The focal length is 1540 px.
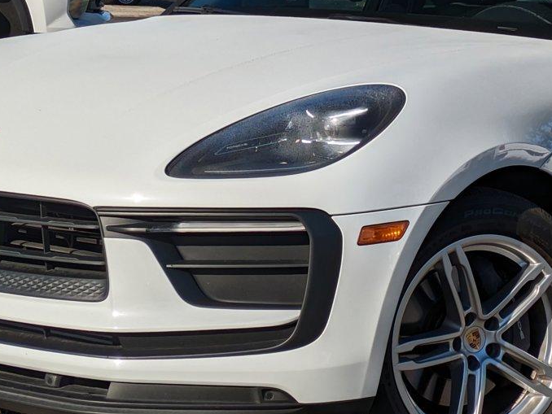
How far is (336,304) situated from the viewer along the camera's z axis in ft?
11.5

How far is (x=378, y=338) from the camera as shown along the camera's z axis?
3585mm

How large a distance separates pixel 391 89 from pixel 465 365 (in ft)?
2.42

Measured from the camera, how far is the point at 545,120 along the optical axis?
12.9 feet

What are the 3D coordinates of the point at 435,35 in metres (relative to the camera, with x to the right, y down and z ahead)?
(0.45, -0.48, 4.28)

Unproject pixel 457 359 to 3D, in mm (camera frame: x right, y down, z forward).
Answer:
(459, 386, 3874)

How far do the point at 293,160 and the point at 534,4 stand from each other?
1.21m

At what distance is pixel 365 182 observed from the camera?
3523 mm

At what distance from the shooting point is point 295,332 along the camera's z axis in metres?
3.52

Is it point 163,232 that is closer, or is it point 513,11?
point 163,232

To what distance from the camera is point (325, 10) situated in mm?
4728

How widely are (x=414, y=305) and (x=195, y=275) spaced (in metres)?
0.58

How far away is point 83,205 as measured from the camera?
11.6 ft

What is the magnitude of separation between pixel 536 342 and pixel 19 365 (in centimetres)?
135

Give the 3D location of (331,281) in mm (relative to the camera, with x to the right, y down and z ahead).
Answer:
(127, 170, 3502)

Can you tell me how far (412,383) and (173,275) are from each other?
2.37 feet

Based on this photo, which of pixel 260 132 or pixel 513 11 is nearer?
pixel 260 132

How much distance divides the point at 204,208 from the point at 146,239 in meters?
0.15

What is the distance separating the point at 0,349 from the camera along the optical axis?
12.0 ft

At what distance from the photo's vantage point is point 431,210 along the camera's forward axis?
3.63 meters
